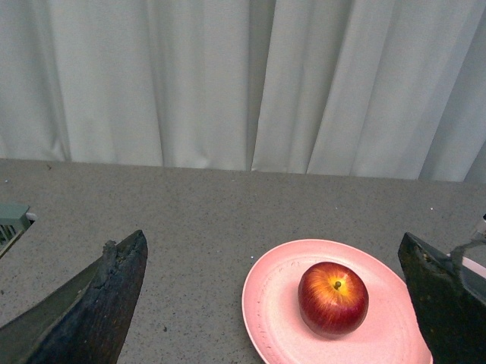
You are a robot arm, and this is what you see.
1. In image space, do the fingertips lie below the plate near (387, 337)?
no
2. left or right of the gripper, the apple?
right
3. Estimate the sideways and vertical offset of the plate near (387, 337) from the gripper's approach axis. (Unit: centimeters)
16.7 cm to the right, then 27.6 cm down
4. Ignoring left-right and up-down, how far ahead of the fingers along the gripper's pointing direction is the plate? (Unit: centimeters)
14.6 cm
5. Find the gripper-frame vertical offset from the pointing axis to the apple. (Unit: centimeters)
20.5 cm down
